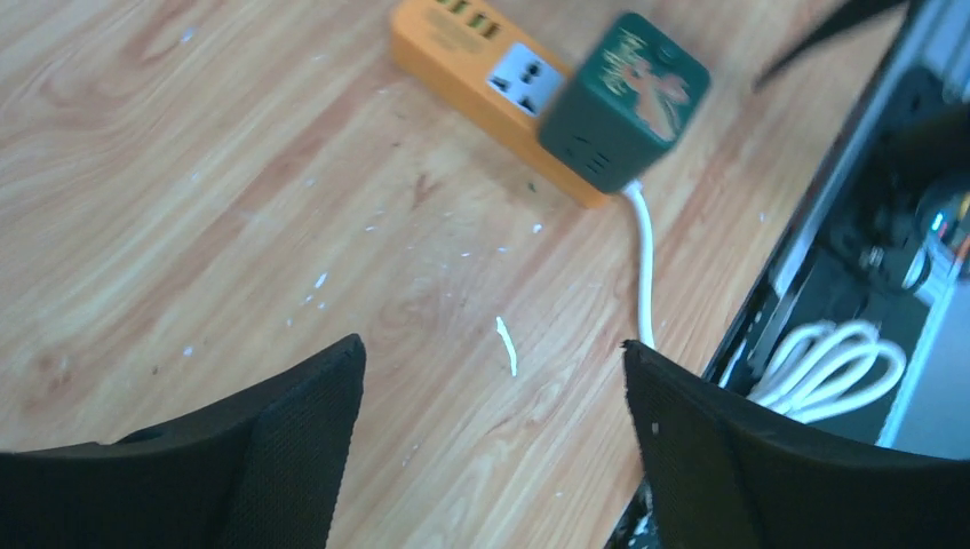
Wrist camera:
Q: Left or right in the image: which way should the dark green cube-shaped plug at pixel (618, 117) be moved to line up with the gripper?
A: left
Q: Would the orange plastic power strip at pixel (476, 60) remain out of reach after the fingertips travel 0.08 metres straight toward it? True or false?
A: true
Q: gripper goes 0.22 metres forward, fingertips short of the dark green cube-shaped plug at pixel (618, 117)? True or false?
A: false
